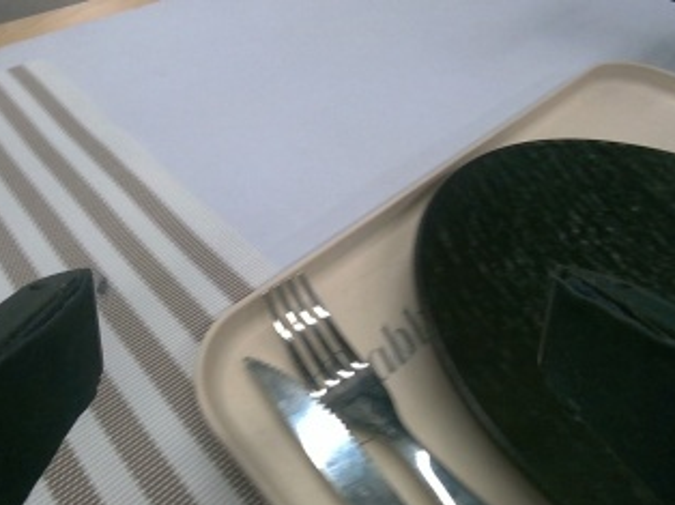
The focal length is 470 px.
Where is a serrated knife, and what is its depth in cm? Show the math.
Pixel: (338, 456)
Endpoints: (305, 453), (343, 424)
Size in the image = √((343 − 305)² + (453 − 424)²) = 48 px
Real size ≈ 1.6 cm
Depth = focal length × real size ÷ size in the image = 470 × 1.6 ÷ 48 = 15.7 cm
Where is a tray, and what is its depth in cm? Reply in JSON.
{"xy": [633, 104], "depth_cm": 30.9}
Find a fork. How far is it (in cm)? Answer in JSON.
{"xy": [342, 381], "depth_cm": 17.2}
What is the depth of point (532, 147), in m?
0.238
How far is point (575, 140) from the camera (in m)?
0.240
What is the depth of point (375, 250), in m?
0.214
